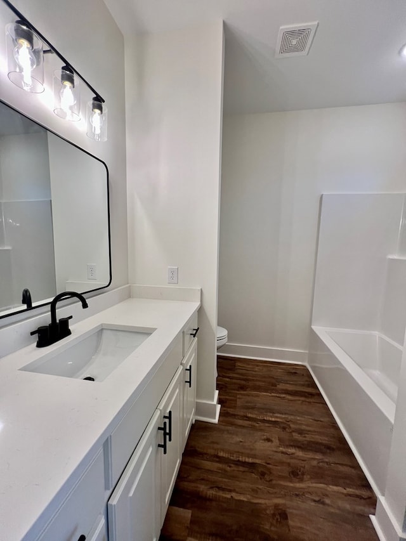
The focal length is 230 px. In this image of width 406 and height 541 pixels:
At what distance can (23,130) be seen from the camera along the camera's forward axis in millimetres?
905

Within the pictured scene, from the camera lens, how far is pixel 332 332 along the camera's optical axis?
2.34 meters

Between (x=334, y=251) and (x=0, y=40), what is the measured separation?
2.61 meters

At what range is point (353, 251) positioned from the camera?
2.31 m

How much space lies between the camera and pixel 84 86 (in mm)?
1198

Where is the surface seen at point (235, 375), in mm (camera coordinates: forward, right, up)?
(2338, 322, -1060)

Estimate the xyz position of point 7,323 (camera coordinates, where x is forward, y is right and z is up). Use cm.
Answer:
(86, -72, -20)

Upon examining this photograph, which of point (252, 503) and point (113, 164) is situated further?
point (113, 164)

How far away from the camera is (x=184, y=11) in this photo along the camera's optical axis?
1369 millimetres

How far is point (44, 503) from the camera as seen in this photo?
366 mm

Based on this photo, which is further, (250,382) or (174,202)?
(250,382)

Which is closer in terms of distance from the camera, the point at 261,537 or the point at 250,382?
the point at 261,537

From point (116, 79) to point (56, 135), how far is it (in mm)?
766

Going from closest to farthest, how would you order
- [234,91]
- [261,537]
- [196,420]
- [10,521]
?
[10,521] → [261,537] → [196,420] → [234,91]

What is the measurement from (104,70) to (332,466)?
274 centimetres

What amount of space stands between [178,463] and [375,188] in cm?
278

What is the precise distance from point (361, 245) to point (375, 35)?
1565mm

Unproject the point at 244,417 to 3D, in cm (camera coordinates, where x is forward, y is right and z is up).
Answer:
(178, 32, -112)

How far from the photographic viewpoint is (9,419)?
1.80 feet

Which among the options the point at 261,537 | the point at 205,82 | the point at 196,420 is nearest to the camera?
the point at 261,537

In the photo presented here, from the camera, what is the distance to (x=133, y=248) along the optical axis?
1.72 metres

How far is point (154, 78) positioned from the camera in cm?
156

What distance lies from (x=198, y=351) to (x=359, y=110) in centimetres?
267
